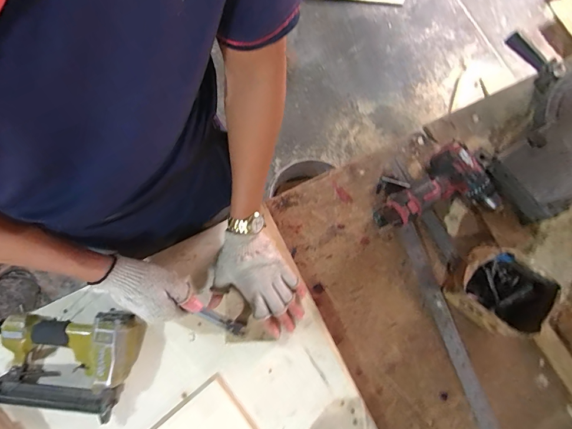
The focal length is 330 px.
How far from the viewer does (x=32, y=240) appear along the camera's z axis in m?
0.382

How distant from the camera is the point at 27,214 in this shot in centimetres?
35.0

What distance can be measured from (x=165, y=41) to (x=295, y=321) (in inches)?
18.18

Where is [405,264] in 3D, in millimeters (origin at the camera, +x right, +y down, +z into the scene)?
(221, 94, 625)

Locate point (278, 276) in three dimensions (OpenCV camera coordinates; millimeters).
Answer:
(-13, 105, 553)

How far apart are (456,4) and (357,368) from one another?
175.3 cm

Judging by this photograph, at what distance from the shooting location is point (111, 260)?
438 millimetres

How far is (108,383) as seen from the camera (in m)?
0.482

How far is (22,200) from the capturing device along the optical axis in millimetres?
329

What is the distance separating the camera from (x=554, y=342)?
58.8 centimetres

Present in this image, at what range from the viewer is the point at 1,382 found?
49.1cm

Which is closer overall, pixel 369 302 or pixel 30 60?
pixel 30 60

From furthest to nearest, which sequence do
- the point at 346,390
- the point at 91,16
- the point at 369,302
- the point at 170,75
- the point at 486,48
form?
1. the point at 486,48
2. the point at 369,302
3. the point at 346,390
4. the point at 170,75
5. the point at 91,16

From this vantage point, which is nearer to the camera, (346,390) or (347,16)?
(346,390)

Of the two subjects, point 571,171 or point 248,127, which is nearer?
point 248,127

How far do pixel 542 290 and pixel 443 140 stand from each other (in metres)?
0.315

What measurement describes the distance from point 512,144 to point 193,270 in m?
0.643

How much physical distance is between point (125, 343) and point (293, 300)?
27.5cm

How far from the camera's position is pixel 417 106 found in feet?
4.872

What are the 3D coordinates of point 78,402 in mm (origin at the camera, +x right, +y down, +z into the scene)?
(-323, 292, 493)

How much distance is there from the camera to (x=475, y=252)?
0.598m

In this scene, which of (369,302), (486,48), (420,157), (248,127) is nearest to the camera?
(248,127)

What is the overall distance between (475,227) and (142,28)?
0.636 m
